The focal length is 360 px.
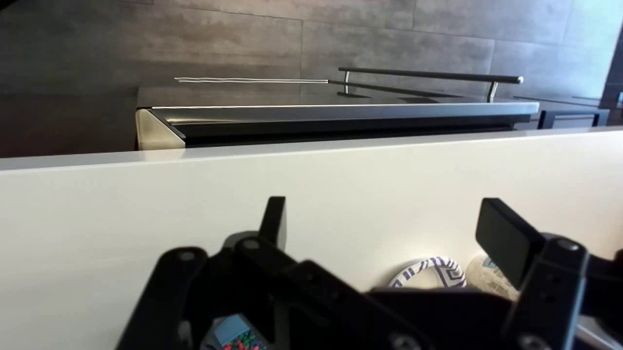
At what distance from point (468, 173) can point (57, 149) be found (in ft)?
3.43

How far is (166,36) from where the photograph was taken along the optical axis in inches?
39.88

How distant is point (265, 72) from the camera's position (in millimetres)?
1139

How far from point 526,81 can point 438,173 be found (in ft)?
4.65

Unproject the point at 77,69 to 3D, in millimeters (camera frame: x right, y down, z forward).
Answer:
(-634, -285, 957)

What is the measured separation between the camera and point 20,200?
284mm

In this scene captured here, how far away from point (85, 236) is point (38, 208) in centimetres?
4.2

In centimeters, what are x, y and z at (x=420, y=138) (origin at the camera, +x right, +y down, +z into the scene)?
(13.9, -4.9, 46.6)

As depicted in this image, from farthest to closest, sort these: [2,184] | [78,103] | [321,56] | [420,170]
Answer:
1. [321,56]
2. [78,103]
3. [420,170]
4. [2,184]

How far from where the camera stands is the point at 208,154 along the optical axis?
1.130 ft

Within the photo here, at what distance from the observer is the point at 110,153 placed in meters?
0.33

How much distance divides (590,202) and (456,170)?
345mm

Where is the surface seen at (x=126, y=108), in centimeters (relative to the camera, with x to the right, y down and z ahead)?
(-53.8, -19.4, 102.4)

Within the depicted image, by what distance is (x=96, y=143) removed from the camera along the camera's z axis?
1.02m

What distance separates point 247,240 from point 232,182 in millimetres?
244

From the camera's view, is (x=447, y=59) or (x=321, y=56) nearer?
(x=321, y=56)

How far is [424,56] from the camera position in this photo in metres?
1.34

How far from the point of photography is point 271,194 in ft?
1.24

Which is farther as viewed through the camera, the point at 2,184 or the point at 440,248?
the point at 440,248

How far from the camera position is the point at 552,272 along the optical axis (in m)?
0.09

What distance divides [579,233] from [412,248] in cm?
39.2

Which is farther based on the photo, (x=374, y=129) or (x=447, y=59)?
(x=447, y=59)

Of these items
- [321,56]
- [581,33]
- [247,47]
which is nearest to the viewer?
[247,47]
